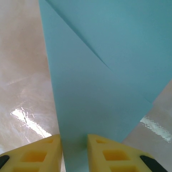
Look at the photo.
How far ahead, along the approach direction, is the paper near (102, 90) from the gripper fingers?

The paper near (102, 90) is 0.8 in ahead.

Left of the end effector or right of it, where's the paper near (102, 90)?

Right for the paper near (102, 90).

